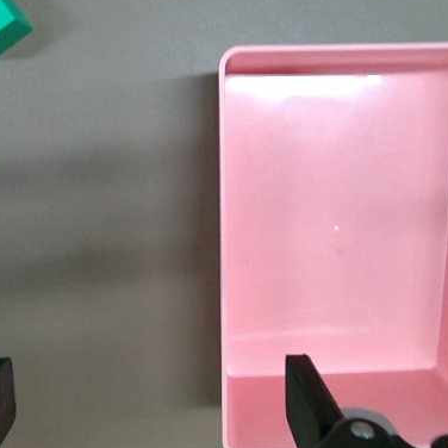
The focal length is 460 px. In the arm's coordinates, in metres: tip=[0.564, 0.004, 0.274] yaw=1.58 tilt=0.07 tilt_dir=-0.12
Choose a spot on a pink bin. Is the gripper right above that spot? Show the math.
Pink bin: pixel (385, 168)
Spot straight below the gripper: (168, 205)
Offset right in the image ≈ 0.204 m
Offset up in the image ≈ 0.031 m
Image right, in the arm's axes = (cos(yaw), sin(yaw)) = (cos(1.58), sin(1.58)) = (-0.009, 1.000)
Image up, in the arm's axes = (-sin(yaw), cos(yaw)) = (-1.000, -0.009)
Move = offset right × image right + offset up × image up = 0.204 × (-0.009, 1.000) + 0.031 × (-1.000, -0.009) = (-0.033, 0.204) m
Target = tip + move = (0.564, 0.004) + (-0.033, 0.204) = (0.531, 0.208) m
Length of the move = √((-0.033)² + 0.204²) = 0.207 m
Lined up (within 0.02 m)? 0.207 ≥ 0.02, so no
